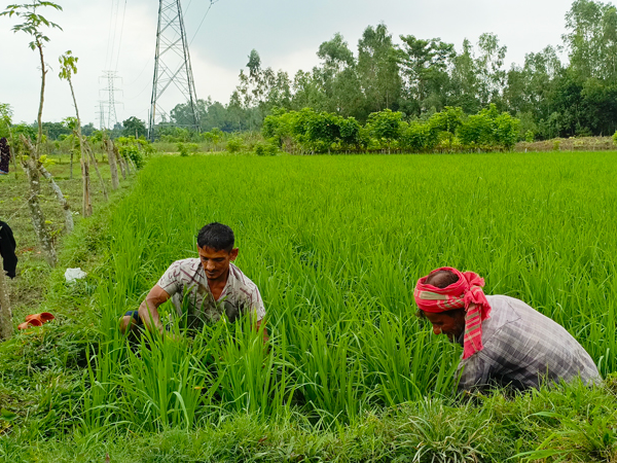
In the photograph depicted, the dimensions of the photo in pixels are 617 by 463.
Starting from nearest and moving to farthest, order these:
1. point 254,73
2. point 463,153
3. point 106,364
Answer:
1. point 106,364
2. point 463,153
3. point 254,73

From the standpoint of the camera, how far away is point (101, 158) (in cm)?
2312

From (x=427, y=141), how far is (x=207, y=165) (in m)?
10.5

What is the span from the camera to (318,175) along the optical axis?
9.71 metres

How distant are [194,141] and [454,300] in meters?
32.4

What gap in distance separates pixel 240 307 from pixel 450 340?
3.27 ft

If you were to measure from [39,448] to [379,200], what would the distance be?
174 inches

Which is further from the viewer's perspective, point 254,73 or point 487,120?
point 254,73

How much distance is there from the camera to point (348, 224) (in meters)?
4.43

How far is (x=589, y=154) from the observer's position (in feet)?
49.7

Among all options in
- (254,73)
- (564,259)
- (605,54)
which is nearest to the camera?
(564,259)

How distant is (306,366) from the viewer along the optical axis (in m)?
2.13

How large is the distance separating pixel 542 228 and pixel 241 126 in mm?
62636

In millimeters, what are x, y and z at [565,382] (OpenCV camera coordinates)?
(856, 506, 1731)

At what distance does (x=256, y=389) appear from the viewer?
2000mm

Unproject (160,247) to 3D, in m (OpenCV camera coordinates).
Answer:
(-1.07, 0.12, 4.27)

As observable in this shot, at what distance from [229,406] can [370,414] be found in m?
0.58

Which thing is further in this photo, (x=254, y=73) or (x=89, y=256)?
(x=254, y=73)

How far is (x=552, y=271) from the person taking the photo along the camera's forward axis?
9.17 feet

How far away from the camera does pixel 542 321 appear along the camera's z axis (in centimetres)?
189

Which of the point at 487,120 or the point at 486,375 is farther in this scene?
the point at 487,120

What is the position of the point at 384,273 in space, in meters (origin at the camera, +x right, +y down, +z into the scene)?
(0.41, 0.22, 2.93)

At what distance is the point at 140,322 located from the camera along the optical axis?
2.71 m
